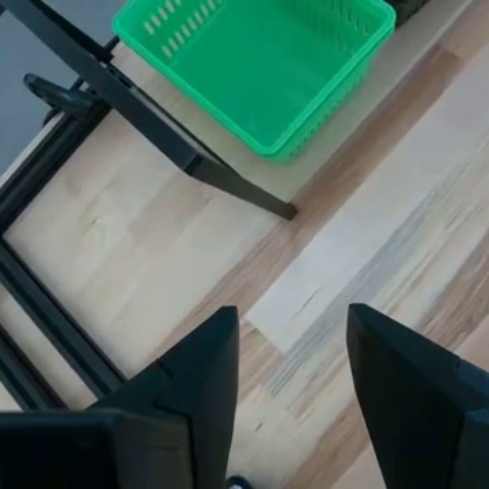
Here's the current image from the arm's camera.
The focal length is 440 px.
Would the tool's pointing direction hit within 40 millimetres of the basket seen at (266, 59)? Reply YES or NO.
NO
How far ahead of the fingertips, along the gripper's axis, is the basket? A rough figure will do.
258 millimetres
